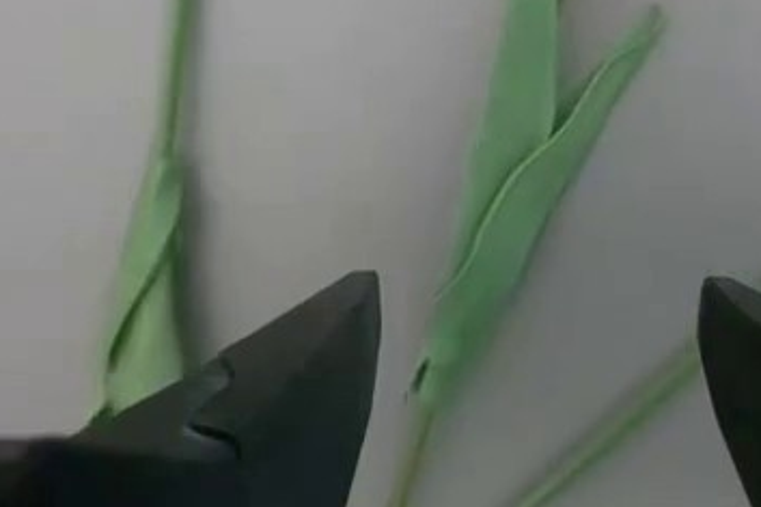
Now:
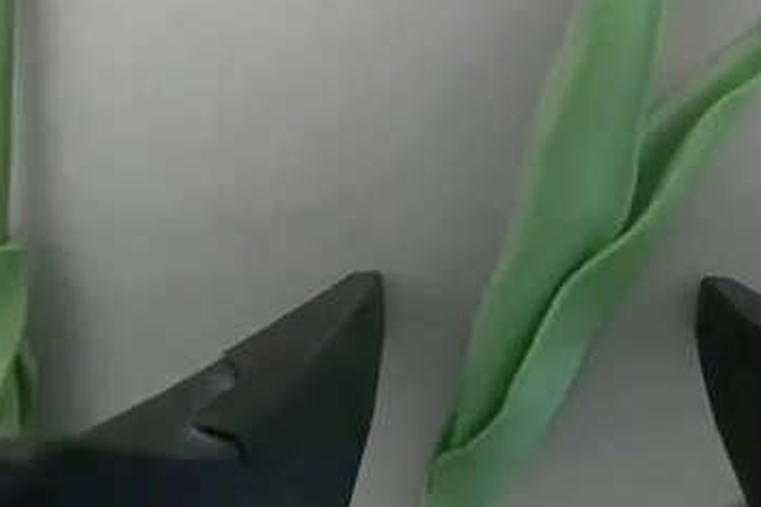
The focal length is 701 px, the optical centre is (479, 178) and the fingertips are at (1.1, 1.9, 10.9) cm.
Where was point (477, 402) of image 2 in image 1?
[457, 257]
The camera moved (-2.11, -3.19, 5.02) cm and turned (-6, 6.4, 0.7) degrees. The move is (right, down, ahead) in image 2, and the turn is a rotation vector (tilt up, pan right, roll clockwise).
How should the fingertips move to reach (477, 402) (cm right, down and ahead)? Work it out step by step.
In image 1: (457, 257)
Lens distortion: small
With the camera's turn undone = (457, 257) rotated by (6, -6.4, -0.7) degrees = (379, 184)
Disparity in y = 184 - 402 = -218 px
Pixels from centre = 184 - 178 = 6 px
Depth = (focal length · move down - pixels from centre · move ahead) / disparity = (701 · (-3.19) - 6 · 5.02) / (-218) = (-2236.19 - 30.12) / (-218) = -2266.31 / (-218) = 10.4 cm
Right of the camera = (x - centre x) · depth / focal length = (477 - 479) · 10.4 / 701 = 0.0 cm
Down from the camera = (y - centre y) · depth / focal length = (402 - 178) · 10.4 / 701 = 3.3 cm
From the fingertips = (right, down, depth) - fingertips = (0.0, 3.3, 10.4) - (1.1, 1.9, 10.9) = (-1.1, 1.4, -0.5) cm
Between the fingers? maybe
